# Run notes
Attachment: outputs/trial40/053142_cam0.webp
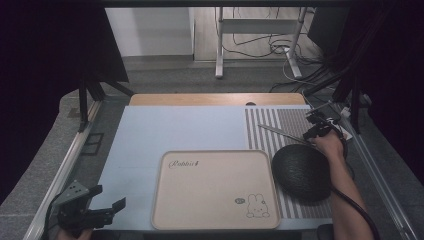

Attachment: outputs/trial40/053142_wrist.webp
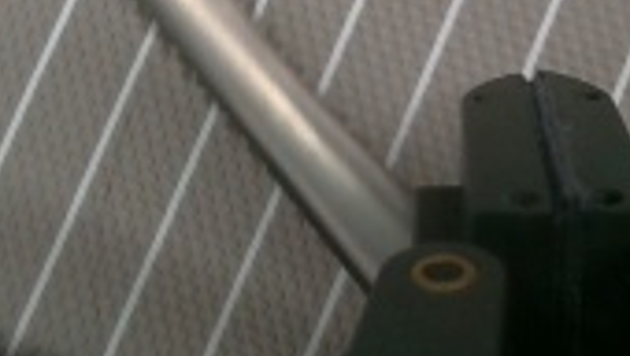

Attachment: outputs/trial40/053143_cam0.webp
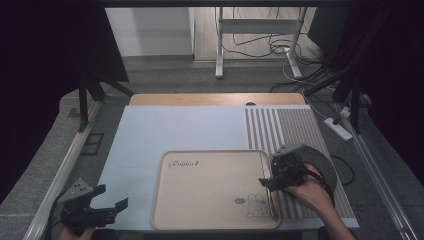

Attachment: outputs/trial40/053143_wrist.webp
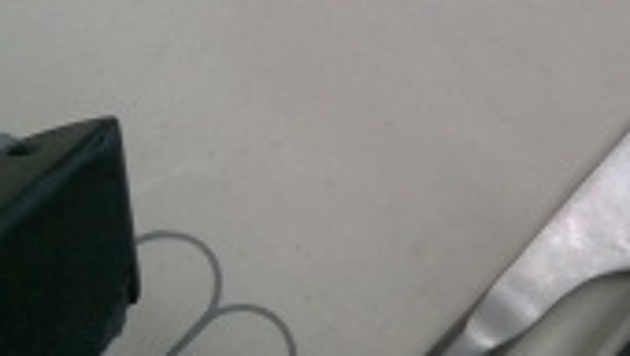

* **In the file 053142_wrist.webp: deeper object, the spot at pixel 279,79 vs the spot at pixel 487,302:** the spot at pixel 279,79
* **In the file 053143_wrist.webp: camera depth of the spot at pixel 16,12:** 19.8 cm
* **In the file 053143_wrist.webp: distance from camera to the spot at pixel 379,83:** 17.8 cm
